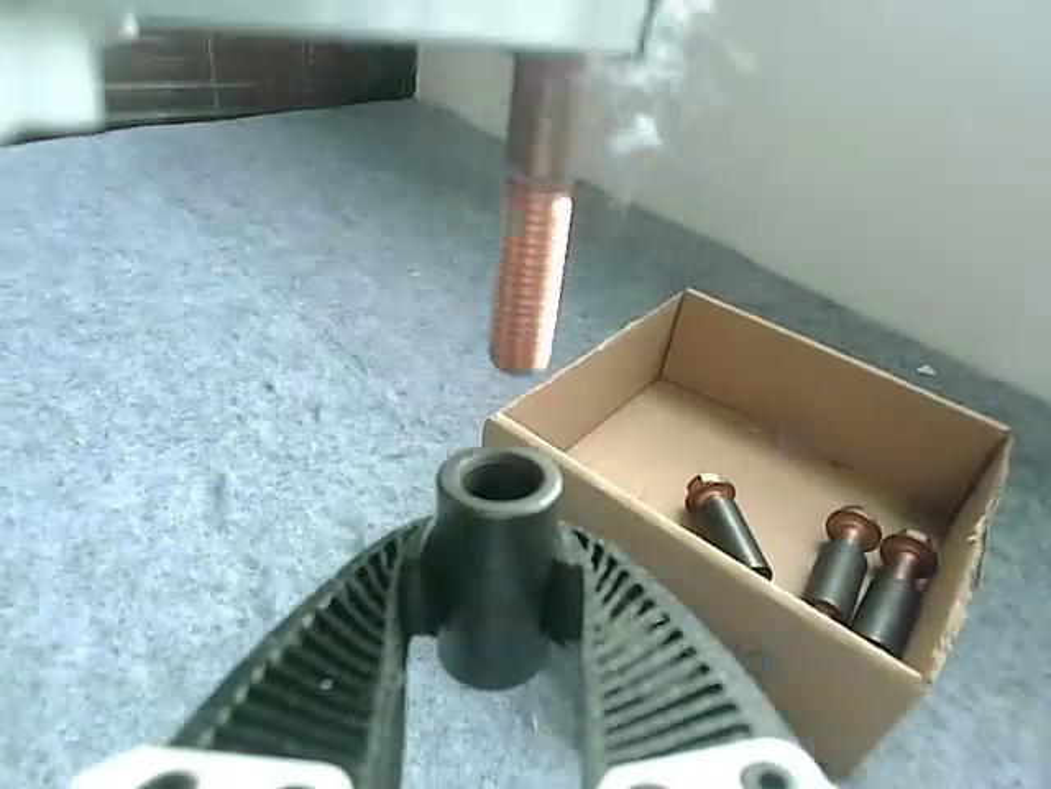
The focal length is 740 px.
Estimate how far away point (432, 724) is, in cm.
22.1
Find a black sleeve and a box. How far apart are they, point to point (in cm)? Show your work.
Black sleeve: at (495, 567), depth ≈ 10.7 cm
Box: at (821, 370), depth ≈ 32.9 cm
Difference in the image plane ≈ 13.5 cm
Depth difference = 32.9 - 10.7 = 22.2 cm
Total distance = √(difference in the image plane² + depth difference²) = √(13.5² + 22.2²) = 26.0 cm
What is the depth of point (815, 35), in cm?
43.9
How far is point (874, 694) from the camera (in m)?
0.201
